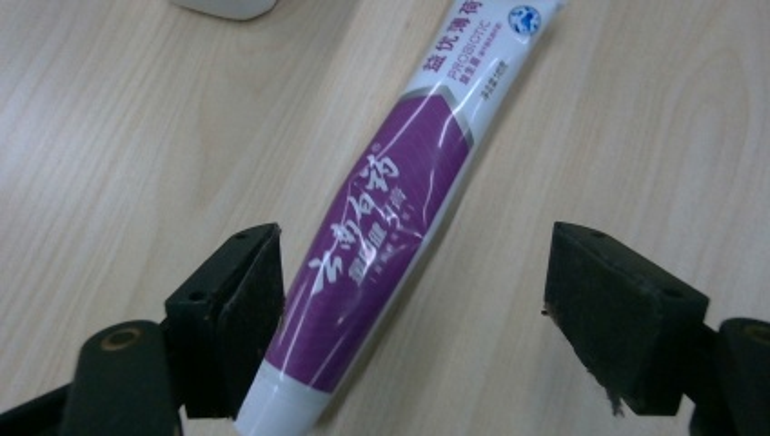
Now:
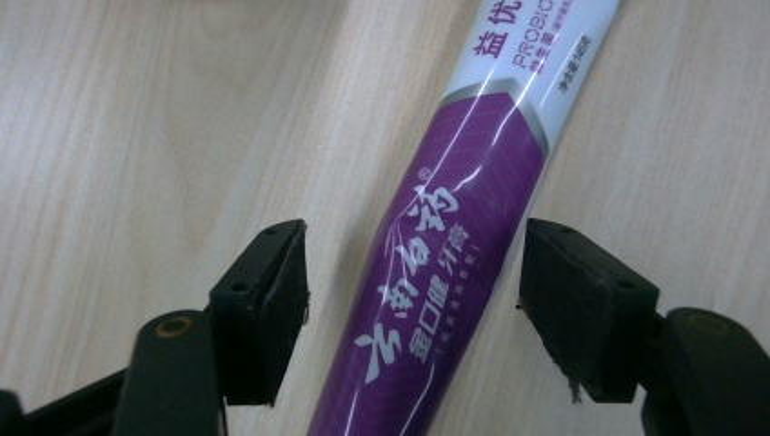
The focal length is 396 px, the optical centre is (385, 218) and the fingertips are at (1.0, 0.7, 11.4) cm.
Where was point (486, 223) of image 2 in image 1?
[421, 190]
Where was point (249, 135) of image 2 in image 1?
[257, 125]
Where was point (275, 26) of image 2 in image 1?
[289, 49]
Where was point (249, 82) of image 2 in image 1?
[264, 87]
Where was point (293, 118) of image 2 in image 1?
[291, 115]
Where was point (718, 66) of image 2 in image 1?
[615, 96]
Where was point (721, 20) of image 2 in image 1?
[618, 65]
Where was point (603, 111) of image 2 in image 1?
[526, 123]
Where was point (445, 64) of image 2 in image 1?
[409, 82]
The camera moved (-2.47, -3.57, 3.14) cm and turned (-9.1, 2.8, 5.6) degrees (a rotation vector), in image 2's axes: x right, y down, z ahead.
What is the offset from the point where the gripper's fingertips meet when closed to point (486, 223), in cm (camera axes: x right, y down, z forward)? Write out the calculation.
Same point in image 1: (421, 190)
Lens distortion: small
Corrected for the turn = (421, 190) rotated by (9.1, -2.8, -5.6) degrees = (396, 123)
Shift in y = 123 - 223 = -100 px
Pixels from centre = 123 - 218 = -95 px
Depth = (focal length * move down - pixels from centre * move ahead) / shift = (396 * (-3.57) - (-95) * 3.14) / (-100) = (-1413.72 - (-298.3)) / (-100) = -1115.42 / (-100) = 11.2 cm
Right of the camera = (x - centre x) * depth / focal length = (486 - 385) * 11.2 / 396 = 2.9 cm
Down from the camera = (y - centre y) * depth / focal length = (223 - 218) * 11.2 / 396 = 0.1 cm
From the fingertips = (right, down, depth) - fingertips = (2.9, 0.1, 11.2) - (1.0, 0.7, 11.4) = (1.9, -0.6, -0.2) cm
If I closed now, would that point be between the fingertips? yes
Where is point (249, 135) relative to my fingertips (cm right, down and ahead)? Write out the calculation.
Same point in image 1: (257, 125)
Lens distortion: small
Corrected for the turn = (257, 125) rotated by (9.1, -2.8, -5.6) degrees = (216, 68)
Shift in y = 68 - 135 = -67 px
Pixels from centre = 68 - 218 = -150 px
Depth = (focal length * move down - pixels from centre * move ahead) / shift = (396 * (-3.57) - (-150) * 3.14) / (-67) = (-1413.72 - (-471)) / (-67) = -942.72 / (-67) = 14.1 cm
Right of the camera = (x - centre x) * depth / focal length = (249 - 385) * 14.1 / 396 = -4.8 cm
Down from the camera = (y - centre y) * depth / focal length = (135 - 218) * 14.1 / 396 = -3.0 cm
From the fingertips = (right, down, depth) - fingertips = (-4.8, -3.0, 14.1) - (1.0, 0.7, 11.4) = (-5.8, -3.7, 2.7) cm
If I closed now, would that point be between the fingertips? no
